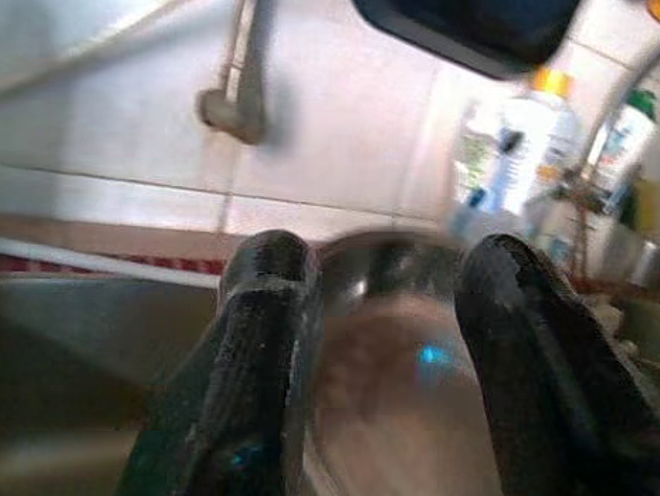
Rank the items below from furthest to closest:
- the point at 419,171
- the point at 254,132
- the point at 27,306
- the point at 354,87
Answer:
the point at 419,171 > the point at 354,87 > the point at 254,132 > the point at 27,306

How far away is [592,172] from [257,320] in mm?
713

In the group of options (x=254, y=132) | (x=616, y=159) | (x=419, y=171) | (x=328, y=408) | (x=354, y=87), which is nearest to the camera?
(x=328, y=408)

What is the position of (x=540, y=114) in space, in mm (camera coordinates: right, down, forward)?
(213, -135, 570)

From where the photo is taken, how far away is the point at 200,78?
17.76 inches

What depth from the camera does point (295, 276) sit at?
0.086 metres

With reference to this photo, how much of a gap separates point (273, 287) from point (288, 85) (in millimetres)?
436

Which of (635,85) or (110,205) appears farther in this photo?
(635,85)

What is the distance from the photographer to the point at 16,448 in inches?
15.14

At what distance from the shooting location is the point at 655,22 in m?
0.692

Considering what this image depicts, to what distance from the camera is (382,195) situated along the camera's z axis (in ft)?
1.932

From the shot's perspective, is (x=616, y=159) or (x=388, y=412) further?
(x=616, y=159)

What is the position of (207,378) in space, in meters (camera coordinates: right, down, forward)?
(-0.013, 0.014, 0.064)

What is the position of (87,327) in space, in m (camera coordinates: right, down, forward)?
(-0.163, 0.053, 0.392)

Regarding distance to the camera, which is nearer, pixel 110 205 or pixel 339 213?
pixel 110 205

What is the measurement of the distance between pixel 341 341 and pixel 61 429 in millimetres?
278

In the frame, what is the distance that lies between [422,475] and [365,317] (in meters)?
0.063

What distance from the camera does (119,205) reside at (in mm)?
460

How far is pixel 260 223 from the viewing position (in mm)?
530

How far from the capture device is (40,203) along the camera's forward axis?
431mm

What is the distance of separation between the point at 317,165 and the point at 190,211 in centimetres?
12.4

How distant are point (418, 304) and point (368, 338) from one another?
32mm

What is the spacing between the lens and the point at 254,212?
52.4cm
